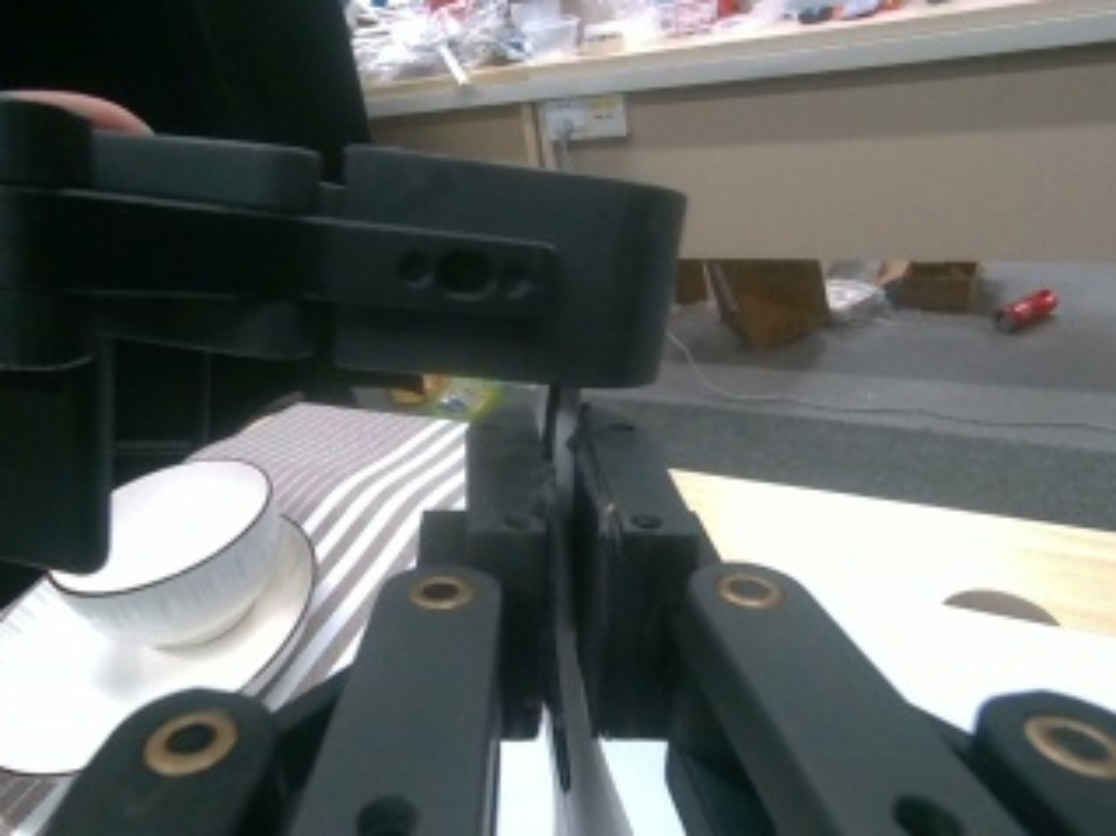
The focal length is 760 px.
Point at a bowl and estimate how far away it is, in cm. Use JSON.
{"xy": [176, 582], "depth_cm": 34.8}
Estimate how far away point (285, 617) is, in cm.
39.0
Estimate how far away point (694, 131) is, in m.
1.49
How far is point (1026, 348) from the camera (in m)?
1.70
